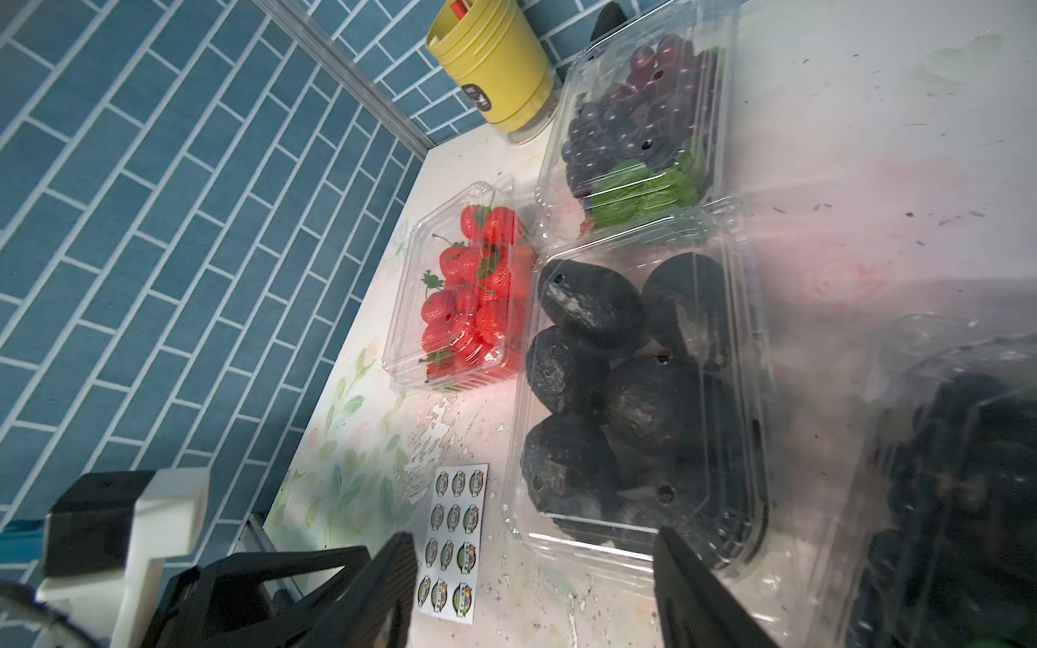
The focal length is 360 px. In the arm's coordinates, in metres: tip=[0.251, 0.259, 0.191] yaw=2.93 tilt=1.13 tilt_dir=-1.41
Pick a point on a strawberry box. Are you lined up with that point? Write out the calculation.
Strawberry box: pixel (462, 298)
Going straight down, the gripper lands at: (712, 561)
Gap right in the picture ≈ -0.159 m
Gap up in the picture ≈ 0.207 m
Picture right, in the arm's axes = (cos(yaw), sin(yaw)) = (cos(2.93), sin(2.93)) = (-0.978, 0.210)
Picture up, in the arm's axes = (-sin(yaw), cos(yaw)) = (-0.210, -0.978)
Move = gap right * picture right + gap up * picture up = -0.159 * (-0.978, 0.210) + 0.207 * (-0.210, -0.978) = (0.112, -0.236) m
Goal = tip + move = (0.251, 0.259) + (0.112, -0.236) = (0.363, 0.023) m
Length of the move = sqrt(0.112^2 + (-0.236)^2) = 0.261 m
Lined up (within 0.02 m)? 0.261 >= 0.02, so no
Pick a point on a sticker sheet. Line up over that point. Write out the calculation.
Sticker sheet: pixel (448, 554)
Going straight down, the gripper lands at: (712, 561)
Gap right in the picture ≈ -0.228 m
Gap up in the picture ≈ 0.006 m
Picture right, in the arm's axes = (cos(yaw), sin(yaw)) = (cos(2.93), sin(2.93)) = (-0.978, 0.210)
Picture up, in the arm's axes = (-sin(yaw), cos(yaw)) = (-0.210, -0.978)
Move = gap right * picture right + gap up * picture up = -0.228 * (-0.978, 0.210) + 0.006 * (-0.210, -0.978) = (0.222, -0.054) m
Goal = tip + move = (0.251, 0.259) + (0.222, -0.054) = (0.473, 0.205) m
Length of the move = sqrt(0.222^2 + (-0.054)^2) = 0.228 m
Already lined up (within 0.02 m)? 0.228 >= 0.02, so no
